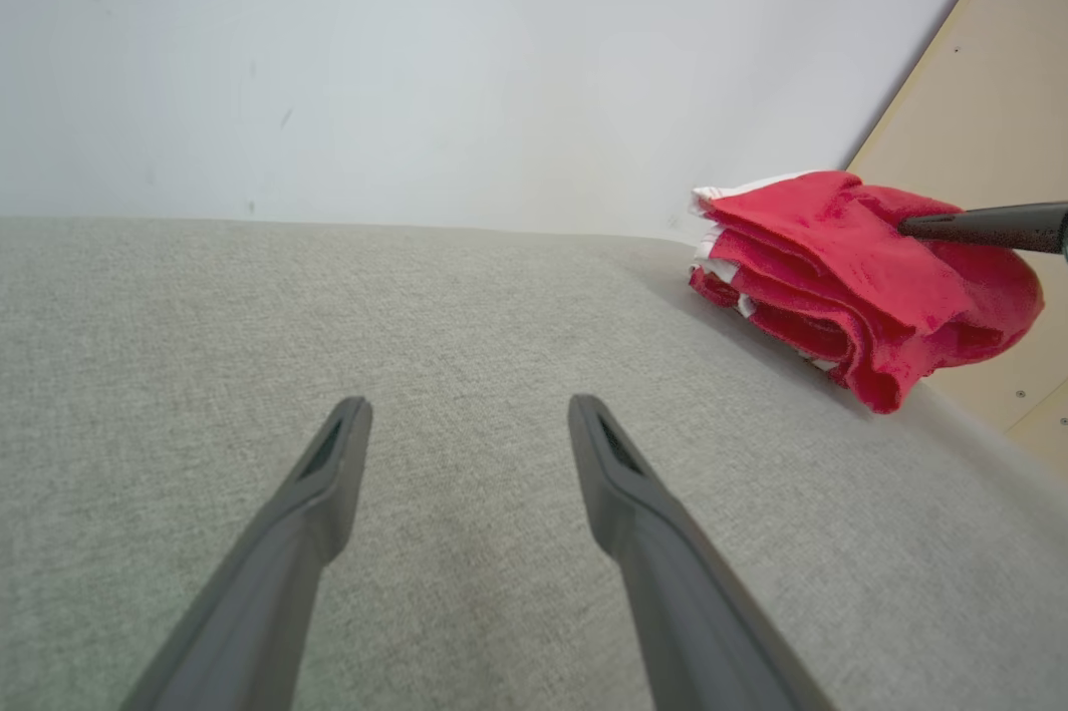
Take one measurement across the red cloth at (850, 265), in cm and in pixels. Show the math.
Actual size ≈ 16.7 cm
Edge pixels: (744, 193), (988, 358)
Apparent size = √((988 - 744)² + (358 - 193)²) = 295 px
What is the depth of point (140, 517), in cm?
10.6
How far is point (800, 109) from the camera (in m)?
0.92
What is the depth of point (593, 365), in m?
0.22
